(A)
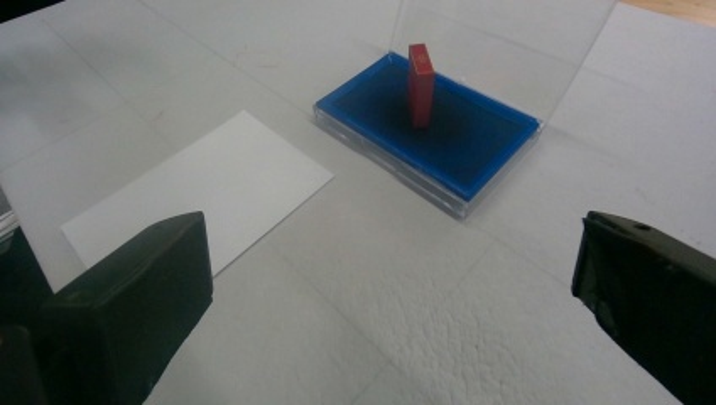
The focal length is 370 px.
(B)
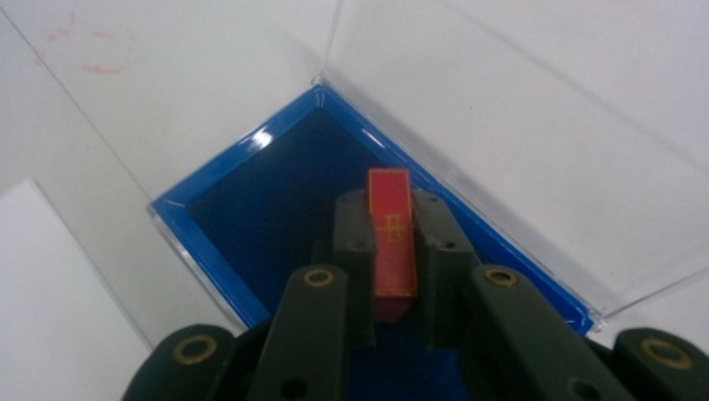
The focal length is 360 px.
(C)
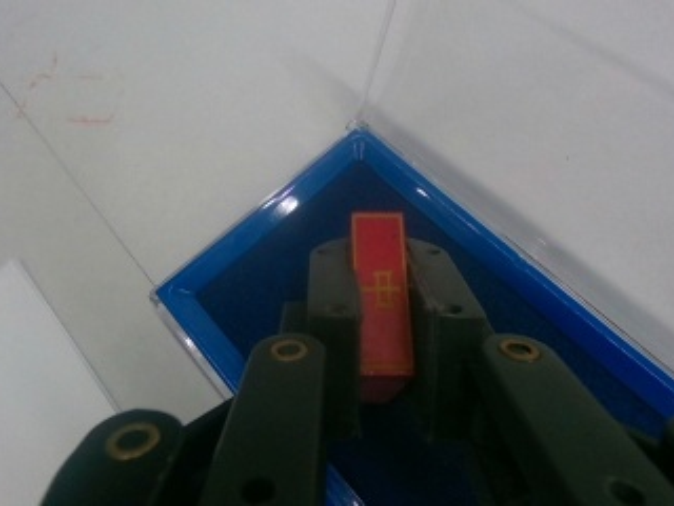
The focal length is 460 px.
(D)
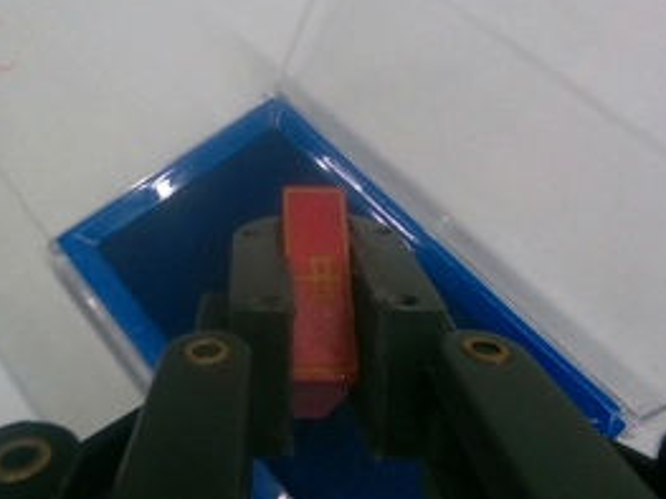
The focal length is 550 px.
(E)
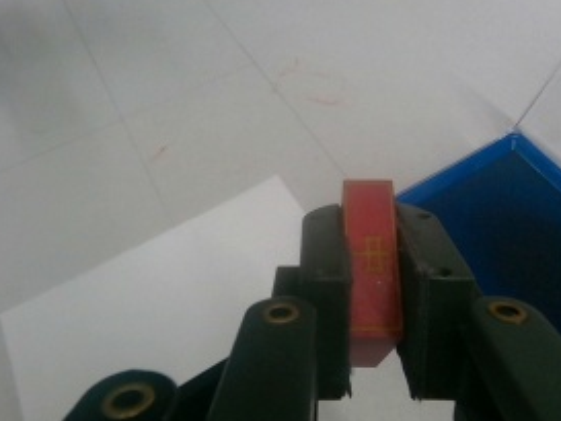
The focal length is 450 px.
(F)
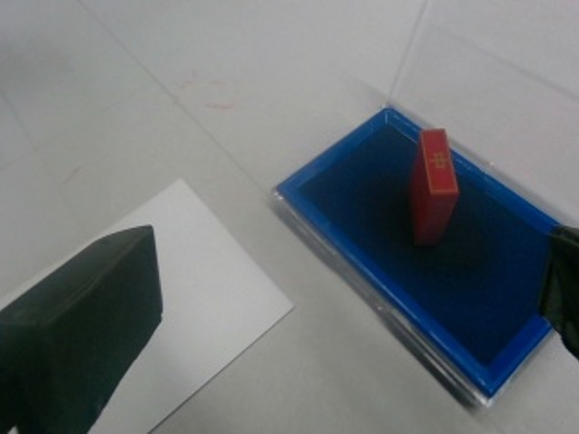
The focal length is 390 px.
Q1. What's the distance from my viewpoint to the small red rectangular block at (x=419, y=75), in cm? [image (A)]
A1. 21.5

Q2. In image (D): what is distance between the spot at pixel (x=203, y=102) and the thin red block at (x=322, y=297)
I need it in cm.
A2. 12.7

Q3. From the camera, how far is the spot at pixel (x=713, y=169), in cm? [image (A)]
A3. 23.0

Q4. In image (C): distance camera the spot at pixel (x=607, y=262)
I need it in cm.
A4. 14.2

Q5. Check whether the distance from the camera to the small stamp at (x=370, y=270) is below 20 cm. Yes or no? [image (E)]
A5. yes

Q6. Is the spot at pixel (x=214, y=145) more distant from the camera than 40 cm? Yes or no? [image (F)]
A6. no

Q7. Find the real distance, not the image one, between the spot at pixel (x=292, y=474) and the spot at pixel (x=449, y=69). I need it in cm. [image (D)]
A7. 15.5

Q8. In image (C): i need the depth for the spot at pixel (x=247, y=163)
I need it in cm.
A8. 16.8

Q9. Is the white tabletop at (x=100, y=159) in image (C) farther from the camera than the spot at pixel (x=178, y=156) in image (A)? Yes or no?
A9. no

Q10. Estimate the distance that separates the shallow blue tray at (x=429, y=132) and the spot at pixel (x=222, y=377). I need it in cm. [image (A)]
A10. 18.7

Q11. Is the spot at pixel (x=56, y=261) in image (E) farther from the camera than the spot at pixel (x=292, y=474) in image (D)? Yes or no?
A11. yes

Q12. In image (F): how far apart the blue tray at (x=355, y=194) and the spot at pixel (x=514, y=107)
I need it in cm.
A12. 12.3

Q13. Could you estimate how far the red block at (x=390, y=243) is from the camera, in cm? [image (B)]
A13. 8.9

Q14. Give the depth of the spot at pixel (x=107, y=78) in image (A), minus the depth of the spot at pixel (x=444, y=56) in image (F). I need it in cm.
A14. 7.6

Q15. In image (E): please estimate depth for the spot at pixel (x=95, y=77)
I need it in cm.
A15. 31.4

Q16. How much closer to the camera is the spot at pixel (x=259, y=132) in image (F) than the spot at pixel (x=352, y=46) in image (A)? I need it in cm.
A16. 9.0

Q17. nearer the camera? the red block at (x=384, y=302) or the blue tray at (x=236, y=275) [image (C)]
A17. red block

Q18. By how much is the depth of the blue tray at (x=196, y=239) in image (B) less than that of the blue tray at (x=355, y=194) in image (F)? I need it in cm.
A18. 7.1

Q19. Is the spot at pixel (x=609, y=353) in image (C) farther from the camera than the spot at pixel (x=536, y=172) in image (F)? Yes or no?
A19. no

